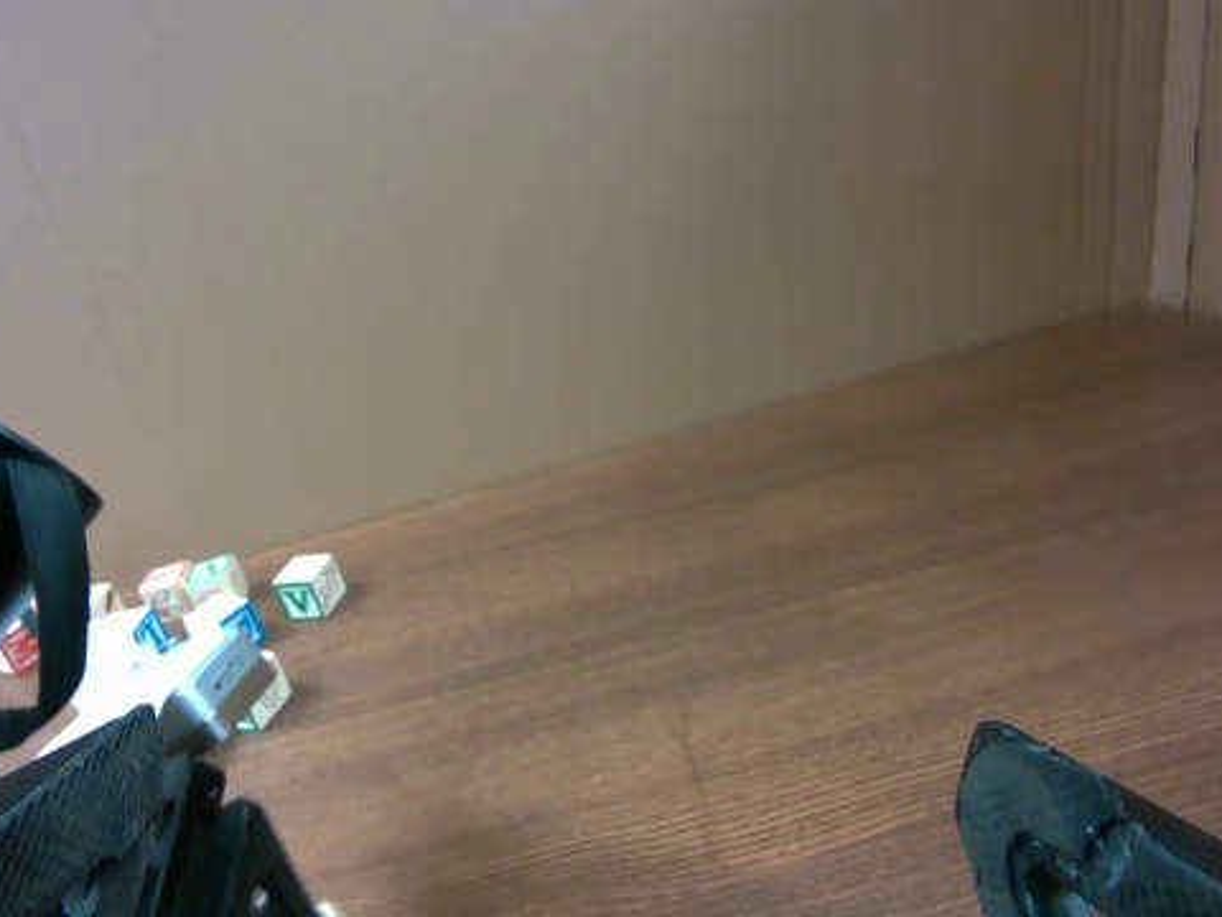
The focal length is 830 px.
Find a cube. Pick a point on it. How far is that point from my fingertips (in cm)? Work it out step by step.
Where the fingertips would meet: pixel (560, 760), depth: about 9.5 cm
Cube: pixel (306, 584), depth: about 51.5 cm
Ahead = object depth - fingertip depth = 51.5 - 9.5 = 42.0 cm
Right of the fingertips: about -15.9 cm
Down from the fingertips: about 4.5 cm
Total distance = sqrt(ahead^2 + right^2 + down^2) = sqrt(42.0^2 + (-15.9)^2 + 4.5^2) = 45.1 cm
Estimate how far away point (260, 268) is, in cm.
56.6
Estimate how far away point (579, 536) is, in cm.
53.8
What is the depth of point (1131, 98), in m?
0.59
